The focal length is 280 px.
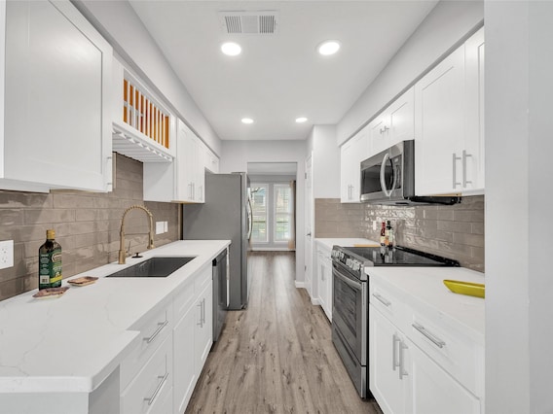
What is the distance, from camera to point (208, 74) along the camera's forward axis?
2477mm

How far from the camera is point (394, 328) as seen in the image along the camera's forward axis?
61.3 inches

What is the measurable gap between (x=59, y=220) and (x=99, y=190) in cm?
37

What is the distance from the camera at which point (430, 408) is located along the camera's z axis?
1233 mm

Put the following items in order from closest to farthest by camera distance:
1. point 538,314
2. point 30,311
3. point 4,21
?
1. point 538,314
2. point 4,21
3. point 30,311

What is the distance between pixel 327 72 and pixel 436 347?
2.18 metres

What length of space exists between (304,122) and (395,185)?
214cm

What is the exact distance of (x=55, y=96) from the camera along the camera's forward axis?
3.24 ft

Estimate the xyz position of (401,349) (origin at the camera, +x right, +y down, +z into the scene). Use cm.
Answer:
(63, 72, 147)

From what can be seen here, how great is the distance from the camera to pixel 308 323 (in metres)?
3.26

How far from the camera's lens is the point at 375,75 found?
255 cm

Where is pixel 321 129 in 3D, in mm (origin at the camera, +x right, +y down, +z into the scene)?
(627, -1080, 3999)

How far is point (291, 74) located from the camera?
2504 mm

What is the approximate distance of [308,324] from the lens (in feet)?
10.6

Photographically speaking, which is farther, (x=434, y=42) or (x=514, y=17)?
(x=434, y=42)

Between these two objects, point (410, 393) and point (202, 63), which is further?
point (202, 63)

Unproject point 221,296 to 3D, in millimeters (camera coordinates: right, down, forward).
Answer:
(-577, 940, 2945)

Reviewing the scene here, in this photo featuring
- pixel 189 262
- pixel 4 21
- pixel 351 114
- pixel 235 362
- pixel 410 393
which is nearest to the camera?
pixel 4 21

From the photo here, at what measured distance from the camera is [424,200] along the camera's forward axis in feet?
6.81

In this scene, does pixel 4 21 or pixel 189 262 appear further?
pixel 189 262

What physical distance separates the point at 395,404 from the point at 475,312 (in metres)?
0.77

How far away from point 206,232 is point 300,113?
189 cm

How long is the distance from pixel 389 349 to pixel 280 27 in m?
2.07
